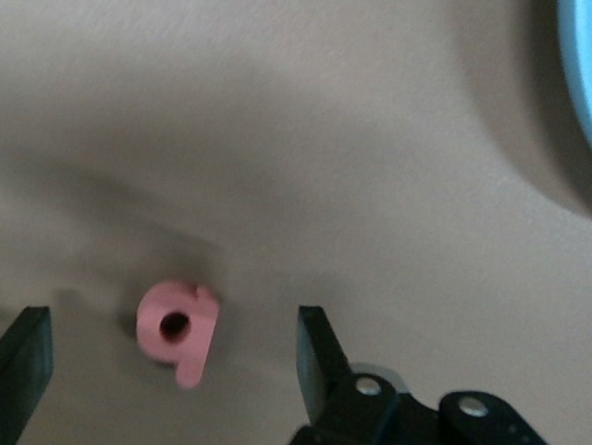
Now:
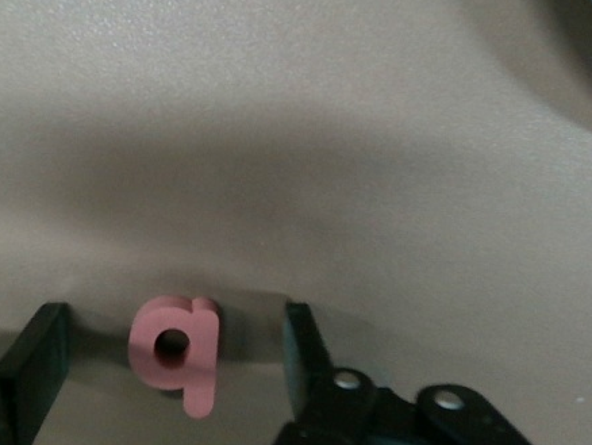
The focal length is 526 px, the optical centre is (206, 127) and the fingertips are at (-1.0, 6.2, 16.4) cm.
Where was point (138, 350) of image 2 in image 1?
[145, 326]
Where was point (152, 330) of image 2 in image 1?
[159, 311]
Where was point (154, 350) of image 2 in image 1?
[159, 329]
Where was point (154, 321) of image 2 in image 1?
[161, 303]
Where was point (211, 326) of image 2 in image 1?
[212, 312]
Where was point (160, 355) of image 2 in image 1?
[163, 332]
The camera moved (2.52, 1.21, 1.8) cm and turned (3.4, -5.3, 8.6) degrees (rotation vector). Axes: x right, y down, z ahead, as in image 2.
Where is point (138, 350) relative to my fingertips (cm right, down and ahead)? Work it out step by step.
Same point in image 1: (145, 326)
Lens distortion: small
Without the rotation = (145, 326) rotated by (-3.4, 5.3, -8.6) degrees = (226, 365)
Parallax in x = 226 - 138 = 88 px
Pixels from centre = 226 - 206 = 20 px
Depth = (focal length × move right - pixels from centre × move ahead) / parallax = (526 × 2.52 - 20 × 1.8) / 88 = (1325.52 - 36) / 88 = 1289.52 / 88 = 14.7 cm
Right of the camera = (x - centre x) × depth / focal length = (138 - 206) × 14.7 / 526 = -1.9 cm
Down from the camera = (y - centre y) × depth / focal length = (350 - 127) × 14.7 / 526 = 6.2 cm
From the fingertips = (right, down, depth) - fingertips = (-1.9, 6.2, 14.7) - (-1.0, 6.2, 16.4) = (-0.9, 0.0, -1.7) cm
Between the fingers? yes
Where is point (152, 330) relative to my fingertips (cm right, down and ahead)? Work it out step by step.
Same point in image 1: (159, 311)
Lens distortion: small
Without the rotation = (159, 311) rotated by (-3.4, 5.3, -8.6) degrees = (238, 348)
Parallax in x = 238 - 152 = 86 px
Pixels from centre = 238 - 206 = 32 px
Depth = (focal length × move right - pixels from centre × move ahead) / parallax = (526 × 2.52 - 32 × 1.8) / 86 = (1325.52 - 57.6) / 86 = 1267.92 / 86 = 14.7 cm
Right of the camera = (x - centre x) × depth / focal length = (152 - 206) × 14.7 / 526 = -1.5 cm
Down from the camera = (y - centre y) × depth / focal length = (330 - 127) × 14.7 / 526 = 5.7 cm
From the fingertips = (right, down, depth) - fingertips = (-1.5, 5.7, 14.7) - (-1.0, 6.2, 16.4) = (-0.5, -0.5, -1.7) cm
Between the fingers? yes
